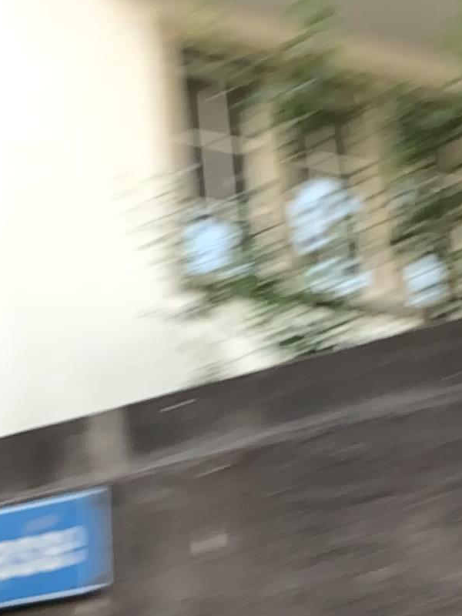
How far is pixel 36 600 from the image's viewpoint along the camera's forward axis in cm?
237

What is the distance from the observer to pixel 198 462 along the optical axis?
2.36m

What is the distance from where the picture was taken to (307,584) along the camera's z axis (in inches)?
85.9

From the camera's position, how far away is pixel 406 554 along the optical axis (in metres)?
2.14

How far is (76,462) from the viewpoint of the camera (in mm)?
2477
